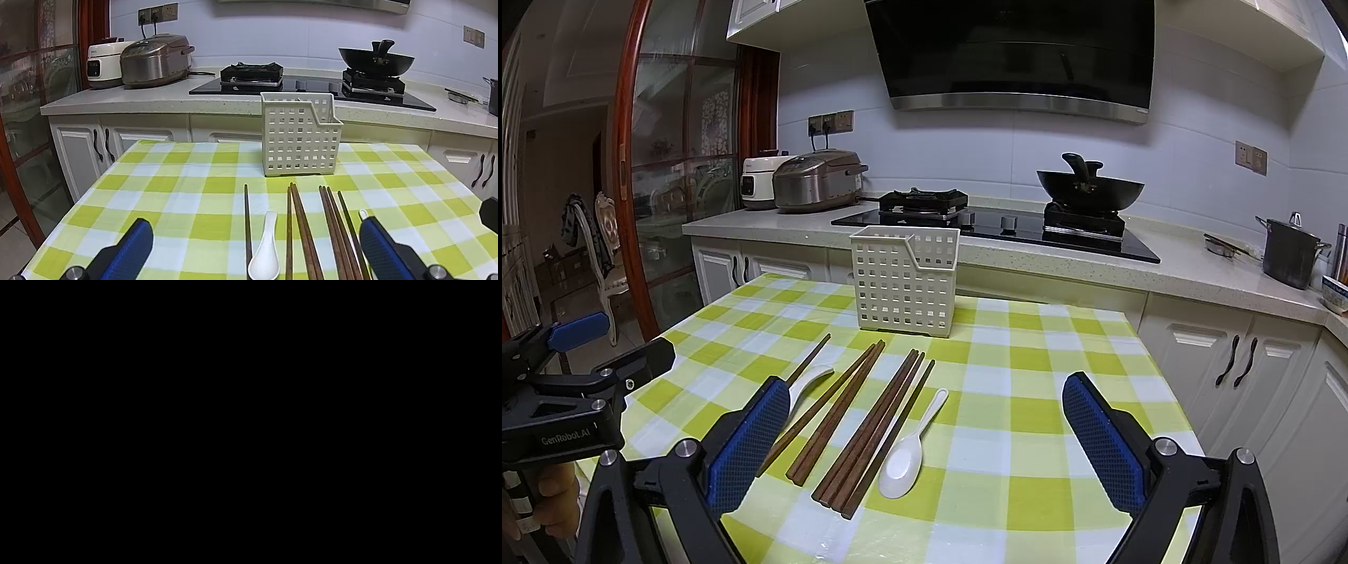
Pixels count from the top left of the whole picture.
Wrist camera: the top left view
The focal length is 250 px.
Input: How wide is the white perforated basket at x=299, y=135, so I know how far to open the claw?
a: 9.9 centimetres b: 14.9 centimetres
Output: b: 14.9 centimetres
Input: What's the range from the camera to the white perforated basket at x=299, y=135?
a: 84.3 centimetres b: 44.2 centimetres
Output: b: 44.2 centimetres
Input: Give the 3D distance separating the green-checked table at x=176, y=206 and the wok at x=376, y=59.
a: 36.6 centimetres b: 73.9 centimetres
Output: b: 73.9 centimetres
